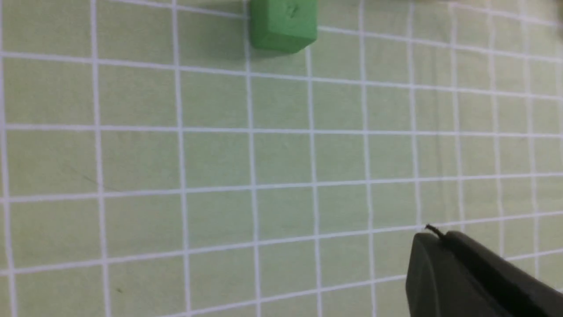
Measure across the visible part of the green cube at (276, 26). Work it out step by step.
Physical size ≈ 5.0 cm
Opposite edges: (249, 26), (317, 26)
Size in the image = 317 − 249 = 68 px
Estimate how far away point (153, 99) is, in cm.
25.9
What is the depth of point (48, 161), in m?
0.23
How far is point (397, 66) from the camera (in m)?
0.34
